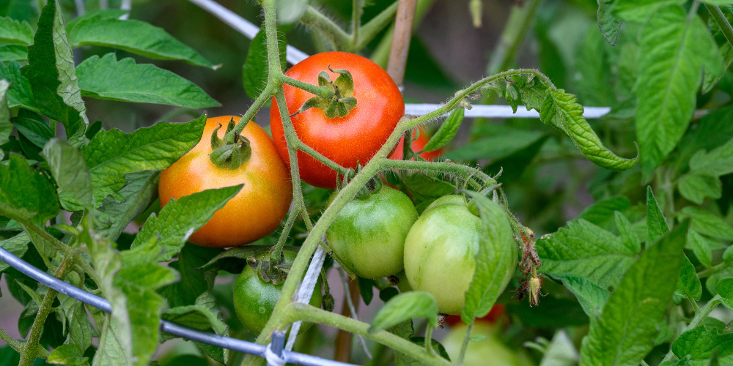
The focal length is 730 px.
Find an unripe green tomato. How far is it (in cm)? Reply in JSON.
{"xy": [443, 252], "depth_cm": 35.9}
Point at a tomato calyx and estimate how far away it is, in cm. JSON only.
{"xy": [338, 97], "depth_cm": 40.7}
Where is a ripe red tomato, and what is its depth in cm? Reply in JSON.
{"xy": [339, 129], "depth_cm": 41.4}
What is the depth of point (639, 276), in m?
0.318
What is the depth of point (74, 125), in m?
0.397
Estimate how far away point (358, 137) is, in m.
0.414
